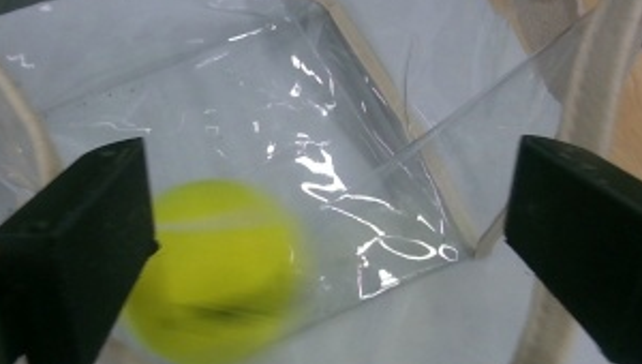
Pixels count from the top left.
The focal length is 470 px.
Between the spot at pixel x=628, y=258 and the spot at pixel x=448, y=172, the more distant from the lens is the spot at pixel x=448, y=172.
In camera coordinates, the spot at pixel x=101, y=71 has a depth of 13 inches.
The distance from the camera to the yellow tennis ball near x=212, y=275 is 11 inches.
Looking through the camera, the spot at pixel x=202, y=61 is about 13 inches away.
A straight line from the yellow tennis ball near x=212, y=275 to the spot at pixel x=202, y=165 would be 3 inches long.
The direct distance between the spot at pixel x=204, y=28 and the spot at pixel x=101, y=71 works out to 3 inches.
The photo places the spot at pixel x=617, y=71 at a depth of 4 inches.
